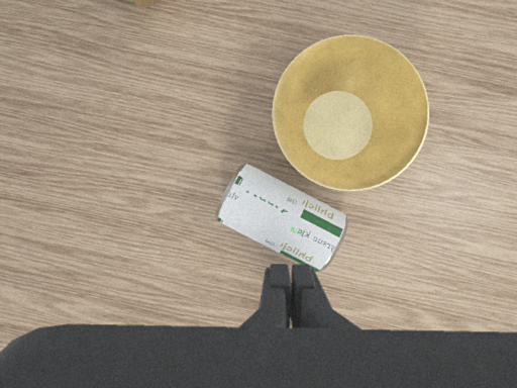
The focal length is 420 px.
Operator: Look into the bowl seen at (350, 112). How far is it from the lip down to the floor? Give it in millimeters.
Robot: 69
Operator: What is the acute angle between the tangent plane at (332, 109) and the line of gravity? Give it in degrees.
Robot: 90
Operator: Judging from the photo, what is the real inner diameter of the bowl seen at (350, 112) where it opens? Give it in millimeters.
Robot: 143
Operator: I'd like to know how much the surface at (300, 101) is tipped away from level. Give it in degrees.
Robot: 51
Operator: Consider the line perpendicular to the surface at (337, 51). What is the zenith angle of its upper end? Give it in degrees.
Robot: 71
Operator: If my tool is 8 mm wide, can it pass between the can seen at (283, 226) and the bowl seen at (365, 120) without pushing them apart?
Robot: Yes.
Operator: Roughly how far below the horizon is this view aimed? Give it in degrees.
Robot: 89
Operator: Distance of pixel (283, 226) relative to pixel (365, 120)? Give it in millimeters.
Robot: 158
